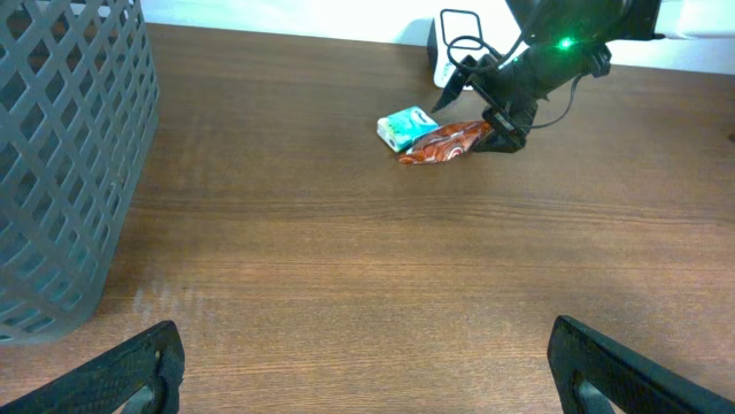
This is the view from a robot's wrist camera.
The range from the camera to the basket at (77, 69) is 28 cm.
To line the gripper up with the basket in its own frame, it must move 4 cm up.
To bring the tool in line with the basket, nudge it left.
